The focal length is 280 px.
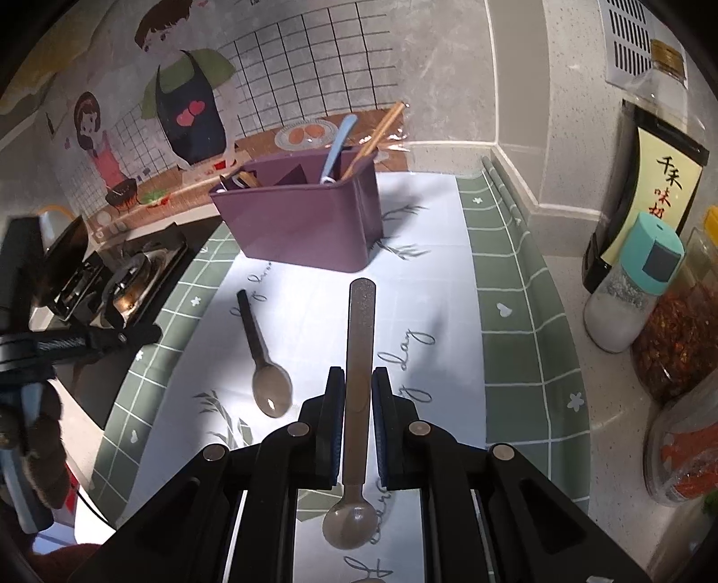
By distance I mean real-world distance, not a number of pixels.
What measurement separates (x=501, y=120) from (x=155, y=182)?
749 mm

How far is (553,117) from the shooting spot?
6.10 inches

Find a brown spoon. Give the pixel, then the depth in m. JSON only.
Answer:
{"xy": [357, 358], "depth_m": 0.105}

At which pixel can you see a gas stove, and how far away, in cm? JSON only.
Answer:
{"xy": [120, 278], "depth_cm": 34.4}

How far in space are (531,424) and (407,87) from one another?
44.0 centimetres

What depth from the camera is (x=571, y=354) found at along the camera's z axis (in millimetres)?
159

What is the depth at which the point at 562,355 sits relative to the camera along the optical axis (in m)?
0.165

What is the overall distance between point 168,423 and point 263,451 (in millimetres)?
228

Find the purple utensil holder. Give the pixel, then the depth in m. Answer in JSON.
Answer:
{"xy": [305, 220], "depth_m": 0.252}

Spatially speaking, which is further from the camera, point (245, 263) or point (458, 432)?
point (245, 263)

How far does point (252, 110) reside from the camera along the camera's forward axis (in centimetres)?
36.7

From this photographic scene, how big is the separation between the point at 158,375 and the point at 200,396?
0.263ft

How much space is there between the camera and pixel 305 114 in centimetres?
37.0

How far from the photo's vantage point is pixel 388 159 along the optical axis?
405 millimetres

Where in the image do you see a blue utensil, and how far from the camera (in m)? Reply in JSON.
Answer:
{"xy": [337, 146], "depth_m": 0.251}

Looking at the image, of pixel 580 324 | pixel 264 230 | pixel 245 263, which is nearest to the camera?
pixel 580 324

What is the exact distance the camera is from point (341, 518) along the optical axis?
3.76 inches

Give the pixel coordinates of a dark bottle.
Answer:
(650, 170)

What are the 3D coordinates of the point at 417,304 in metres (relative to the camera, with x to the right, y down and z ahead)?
(0.054, -0.001, 0.247)

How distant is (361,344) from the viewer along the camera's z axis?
0.106 meters

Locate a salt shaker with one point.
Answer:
[637, 287]

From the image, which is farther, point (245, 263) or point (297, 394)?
point (245, 263)

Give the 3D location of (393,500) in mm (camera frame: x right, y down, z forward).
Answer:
(23, 127, 146)
